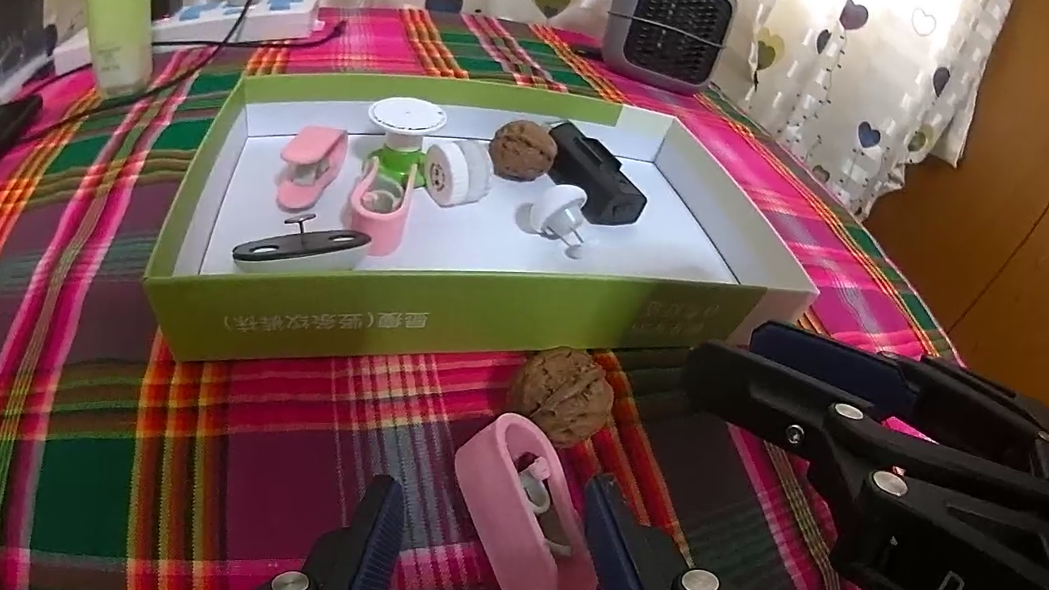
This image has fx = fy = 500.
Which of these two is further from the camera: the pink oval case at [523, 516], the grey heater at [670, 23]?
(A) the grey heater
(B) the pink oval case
(A) the grey heater
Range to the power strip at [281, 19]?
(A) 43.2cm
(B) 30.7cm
(B) 30.7cm
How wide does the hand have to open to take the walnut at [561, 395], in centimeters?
2.9cm
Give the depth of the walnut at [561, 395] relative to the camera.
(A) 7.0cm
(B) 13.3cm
(B) 13.3cm
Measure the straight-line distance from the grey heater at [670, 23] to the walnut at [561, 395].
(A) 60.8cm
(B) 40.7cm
(B) 40.7cm
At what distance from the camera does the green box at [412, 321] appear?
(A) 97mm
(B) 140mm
(B) 140mm
